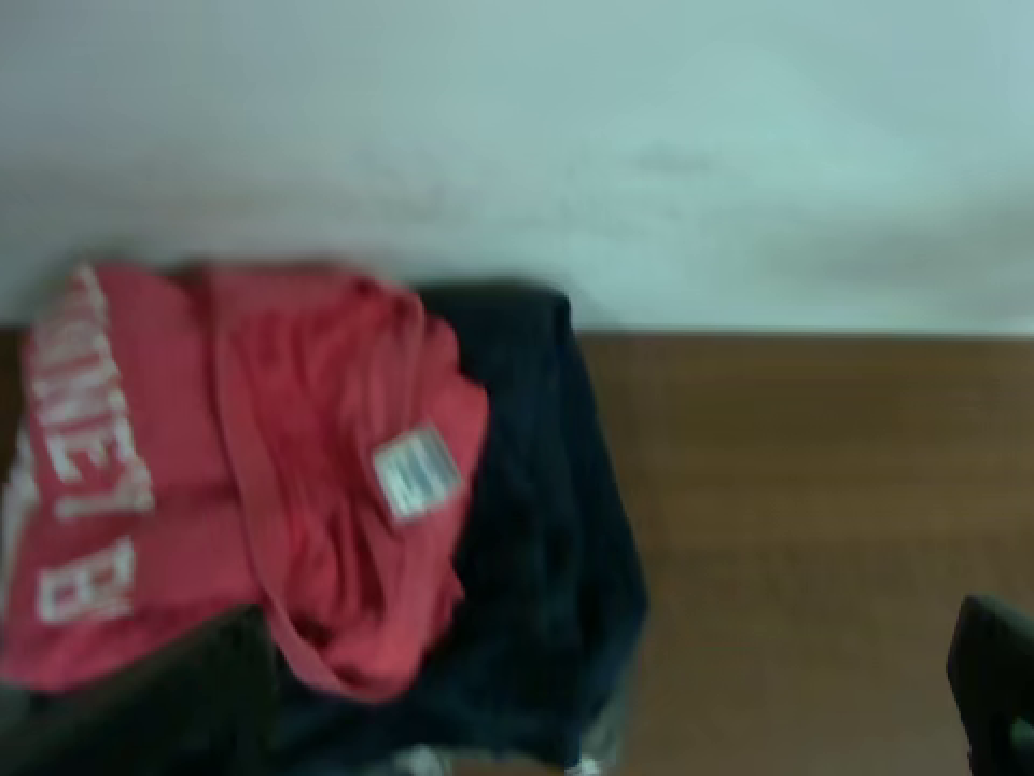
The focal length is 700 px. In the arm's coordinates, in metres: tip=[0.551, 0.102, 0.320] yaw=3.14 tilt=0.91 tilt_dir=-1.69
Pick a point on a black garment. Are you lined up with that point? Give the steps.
Black garment: at (513, 688)
Where the gripper would land if lowered vertically: (532, 695)
Gap right in the picture ≈ -0.009 m
Gap up in the picture ≈ 0.003 m
Picture right, in the arm's axes = (cos(yaw), sin(yaw)) = (cos(3.14), sin(3.14)) = (-1.000, 0.002)
Picture up, in the arm's axes = (-sin(yaw), cos(yaw)) = (-0.002, -1.000)
Move = gap right · picture right + gap up · picture up = -0.009 · (-1.000, 0.002) + 0.003 · (-0.002, -1.000) = (0.009, -0.003) m
Goal = tip + move = (0.551, 0.102) + (0.009, -0.003) = (0.560, 0.099) m
Distance to move = √(0.009² + (-0.003)²) = 0.009 m
Lined up (within 0.02 m)? 0.009 < 0.02, so yes
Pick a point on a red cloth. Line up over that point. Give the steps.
Red cloth: at (225, 384)
Where the gripper would land if lowered vertically: (532, 695)
Gap right in the picture ≈ -0.148 m
Gap up in the picture ≈ 0.126 m
Picture right, in the arm's axes = (cos(yaw), sin(yaw)) = (cos(3.14), sin(3.14)) = (-1.000, 0.002)
Picture up, in the arm's axes = (-sin(yaw), cos(yaw)) = (-0.002, -1.000)
Move = gap right · picture right + gap up · picture up = -0.148 · (-1.000, 0.002) + 0.126 · (-0.002, -1.000) = (0.148, -0.126) m
Goal = tip + move = (0.551, 0.102) + (0.148, -0.126) = (0.699, -0.024) m
Distance to move = √(0.148² + (-0.126)²) = 0.194 m
Lined up before the move (within 0.02 m)? 0.194 ≥ 0.02, so no
